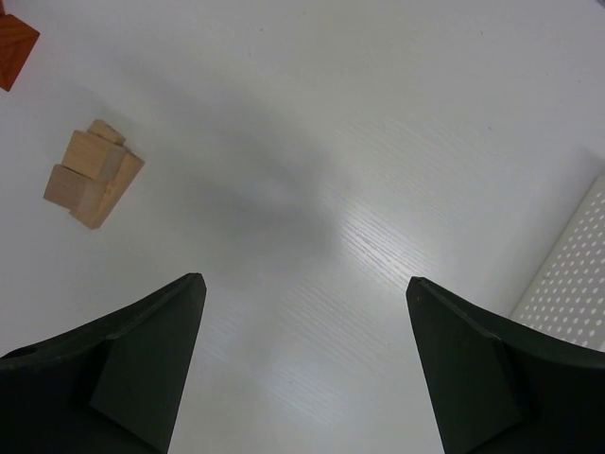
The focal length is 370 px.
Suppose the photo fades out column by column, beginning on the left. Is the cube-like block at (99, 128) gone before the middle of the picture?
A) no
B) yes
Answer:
B
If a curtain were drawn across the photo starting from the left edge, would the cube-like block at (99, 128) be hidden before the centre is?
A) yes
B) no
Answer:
A
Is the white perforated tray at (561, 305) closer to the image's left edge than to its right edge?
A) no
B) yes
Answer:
A
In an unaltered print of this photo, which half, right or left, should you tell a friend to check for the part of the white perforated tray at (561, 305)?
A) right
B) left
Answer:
A
